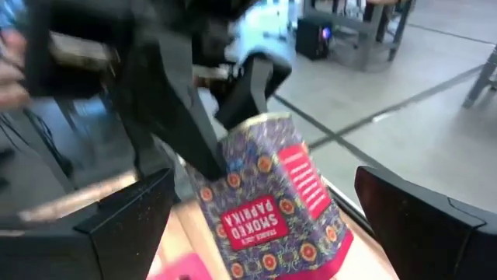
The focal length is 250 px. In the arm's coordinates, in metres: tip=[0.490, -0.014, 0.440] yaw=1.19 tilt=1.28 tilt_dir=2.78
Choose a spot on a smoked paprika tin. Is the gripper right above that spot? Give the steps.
Smoked paprika tin: at (282, 233)
Spot straight below the gripper: (272, 205)
Offset right in the image ≈ 0.004 m
Offset up in the image ≈ -0.008 m
Image right, in the arm's axes = (cos(yaw), sin(yaw)) = (cos(1.19), sin(1.19)) = (0.372, 0.928)
Image up, in the arm's axes = (-sin(yaw), cos(yaw)) = (-0.928, 0.372)
Move = offset right × image right + offset up × image up = 0.004 × (0.372, 0.928) + (-0.008) × (-0.928, 0.372) = (0.009, 0.001) m
Target = tip + move = (0.490, -0.014) + (0.009, 0.001) = (0.499, -0.013) m
Length of the move = √(0.009² + 0.001²) = 0.009 m
Lined up (within 0.02 m)? 0.009 < 0.02, so yes
